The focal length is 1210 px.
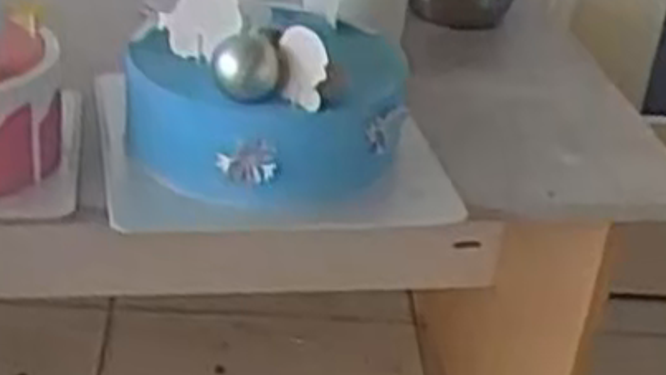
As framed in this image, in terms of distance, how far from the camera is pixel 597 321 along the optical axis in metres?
1.707

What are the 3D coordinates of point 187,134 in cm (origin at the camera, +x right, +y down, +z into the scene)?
(-10.6, -3.9, 89.3)

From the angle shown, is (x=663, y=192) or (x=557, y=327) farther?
(x=557, y=327)

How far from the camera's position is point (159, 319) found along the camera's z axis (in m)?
1.518

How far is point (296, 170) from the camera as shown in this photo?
881 millimetres

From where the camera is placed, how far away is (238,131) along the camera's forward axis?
865 millimetres

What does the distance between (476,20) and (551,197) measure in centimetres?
35.9

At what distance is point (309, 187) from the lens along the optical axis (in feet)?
2.940

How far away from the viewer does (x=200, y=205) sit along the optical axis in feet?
2.987

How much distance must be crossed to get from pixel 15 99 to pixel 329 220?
240mm

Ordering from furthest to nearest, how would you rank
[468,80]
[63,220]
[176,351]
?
[176,351] → [468,80] → [63,220]

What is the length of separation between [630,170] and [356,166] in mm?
244

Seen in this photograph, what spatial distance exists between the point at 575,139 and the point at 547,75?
0.072 m

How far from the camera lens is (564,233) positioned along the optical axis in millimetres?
1243

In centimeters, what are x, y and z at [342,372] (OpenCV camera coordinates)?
(1.2, 22.5, 146.5)

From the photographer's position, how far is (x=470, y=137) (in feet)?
3.539

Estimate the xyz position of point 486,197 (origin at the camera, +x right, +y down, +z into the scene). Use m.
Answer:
(0.128, 0.008, 1.003)

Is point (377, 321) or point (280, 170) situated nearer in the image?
point (280, 170)

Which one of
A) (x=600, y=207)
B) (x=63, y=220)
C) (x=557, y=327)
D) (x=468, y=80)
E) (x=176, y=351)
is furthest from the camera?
(x=176, y=351)

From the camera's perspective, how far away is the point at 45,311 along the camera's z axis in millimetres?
1529

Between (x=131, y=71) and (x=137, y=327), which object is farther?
(x=137, y=327)

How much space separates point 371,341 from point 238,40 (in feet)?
2.348

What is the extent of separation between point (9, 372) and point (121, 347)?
13.6 centimetres
